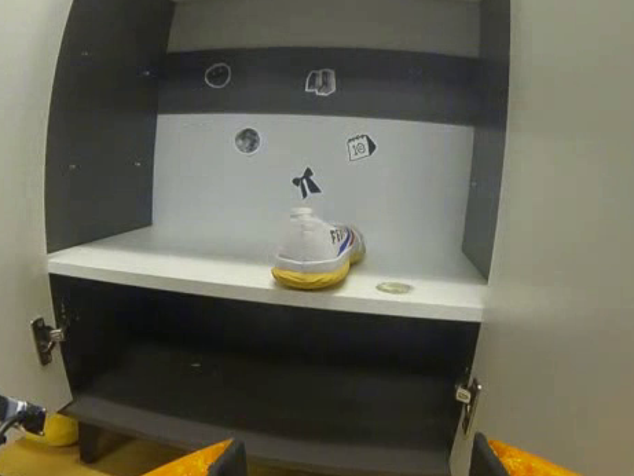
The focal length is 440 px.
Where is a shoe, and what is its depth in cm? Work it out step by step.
Position in the image: (322, 248)
Edge pixels: (282, 241), (351, 265)
Size in the image = √((351 - 282)² + (265 - 241)²) = 73 px
Real size ≈ 6.8 cm
Depth = focal length × real size / size in the image = 440 × 6.8 / 73 = 41.0 cm
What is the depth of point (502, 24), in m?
0.42
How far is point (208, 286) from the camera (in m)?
0.39
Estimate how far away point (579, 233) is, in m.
0.21
